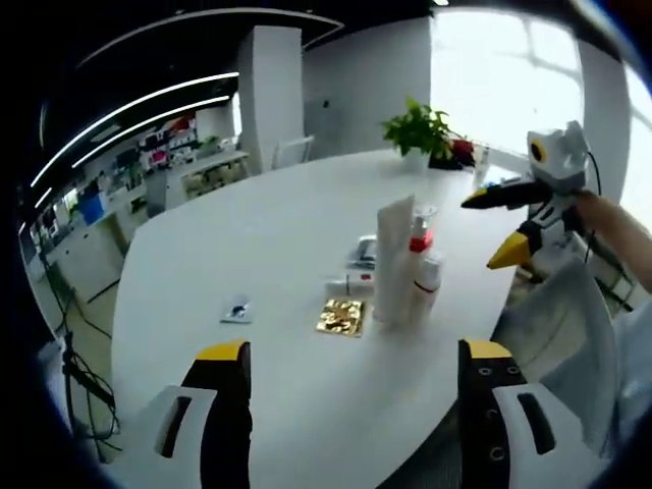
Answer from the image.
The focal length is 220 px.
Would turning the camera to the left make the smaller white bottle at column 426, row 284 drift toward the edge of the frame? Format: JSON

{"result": "yes"}

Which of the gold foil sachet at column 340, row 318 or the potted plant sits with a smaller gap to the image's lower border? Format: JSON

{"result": "the gold foil sachet"}

